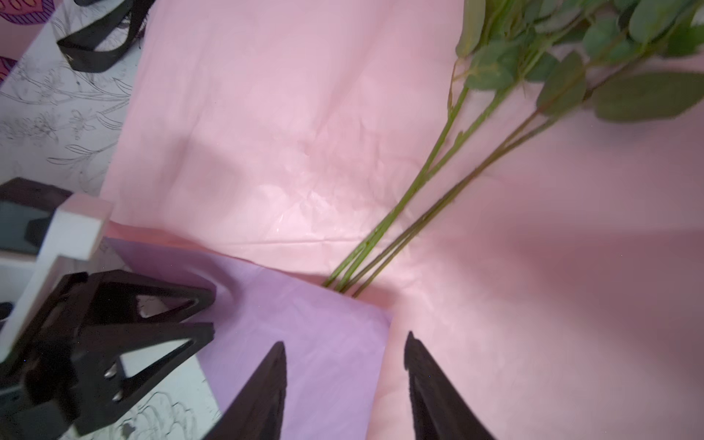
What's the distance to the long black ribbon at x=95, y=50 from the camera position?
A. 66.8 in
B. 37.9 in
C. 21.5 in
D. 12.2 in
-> D. 12.2 in
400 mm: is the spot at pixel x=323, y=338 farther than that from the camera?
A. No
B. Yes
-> A. No
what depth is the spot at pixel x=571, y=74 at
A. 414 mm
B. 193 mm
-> B. 193 mm
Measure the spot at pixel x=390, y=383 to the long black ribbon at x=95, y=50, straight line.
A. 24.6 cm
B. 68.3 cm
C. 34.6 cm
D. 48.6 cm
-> D. 48.6 cm
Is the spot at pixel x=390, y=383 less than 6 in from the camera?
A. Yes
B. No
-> B. No
